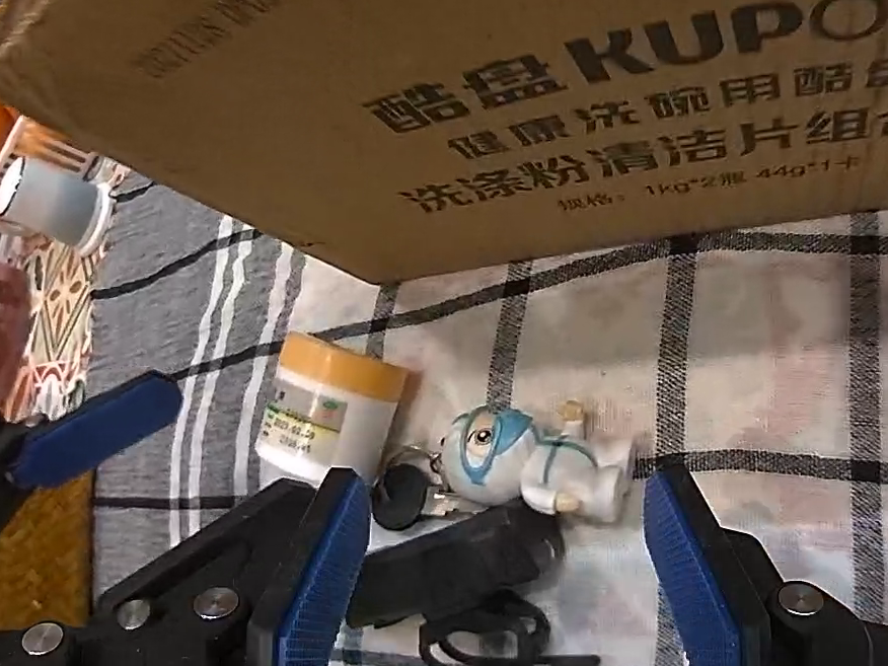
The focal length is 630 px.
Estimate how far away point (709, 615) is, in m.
0.079
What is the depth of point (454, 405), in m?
0.192
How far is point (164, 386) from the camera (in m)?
0.169
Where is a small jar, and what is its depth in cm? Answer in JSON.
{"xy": [333, 405], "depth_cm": 17.1}
